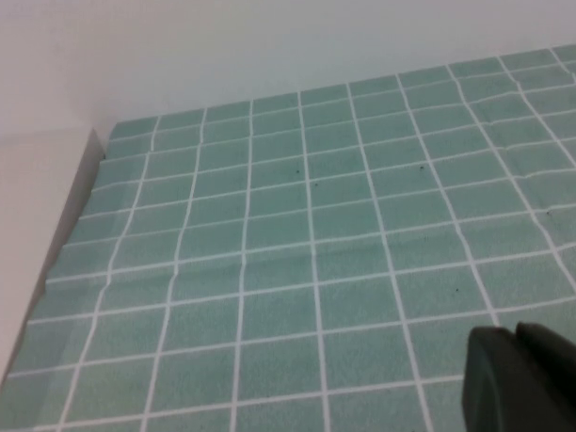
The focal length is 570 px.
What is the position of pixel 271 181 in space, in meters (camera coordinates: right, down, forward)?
(-0.014, -0.029, 0.475)

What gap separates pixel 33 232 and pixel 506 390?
1.393 feet

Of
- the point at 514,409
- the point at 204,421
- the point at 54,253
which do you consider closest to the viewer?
the point at 514,409

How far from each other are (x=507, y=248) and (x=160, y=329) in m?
0.228

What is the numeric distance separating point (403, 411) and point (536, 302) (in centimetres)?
10.4

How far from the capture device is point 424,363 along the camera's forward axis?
317 millimetres

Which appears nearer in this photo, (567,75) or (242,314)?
(242,314)

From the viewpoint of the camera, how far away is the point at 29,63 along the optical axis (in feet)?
1.739

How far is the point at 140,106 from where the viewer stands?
57.1 centimetres

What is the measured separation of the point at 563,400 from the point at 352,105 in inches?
19.12

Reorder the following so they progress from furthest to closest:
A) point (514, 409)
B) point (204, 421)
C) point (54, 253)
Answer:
point (54, 253) → point (204, 421) → point (514, 409)

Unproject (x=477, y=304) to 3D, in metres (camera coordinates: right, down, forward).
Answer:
(0.111, 0.052, 0.337)

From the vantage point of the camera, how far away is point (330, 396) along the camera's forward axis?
1.019 feet

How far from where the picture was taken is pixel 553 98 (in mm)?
509

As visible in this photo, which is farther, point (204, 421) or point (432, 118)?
point (432, 118)

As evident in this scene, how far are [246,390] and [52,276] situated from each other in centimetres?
18.3

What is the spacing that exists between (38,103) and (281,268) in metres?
0.320

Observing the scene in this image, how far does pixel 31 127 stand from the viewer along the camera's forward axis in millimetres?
570

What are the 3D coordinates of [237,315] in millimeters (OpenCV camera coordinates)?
(-32, 64, 367)

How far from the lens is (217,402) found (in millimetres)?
318

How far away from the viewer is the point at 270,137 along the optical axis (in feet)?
1.736

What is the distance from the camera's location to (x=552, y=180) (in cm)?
41.9
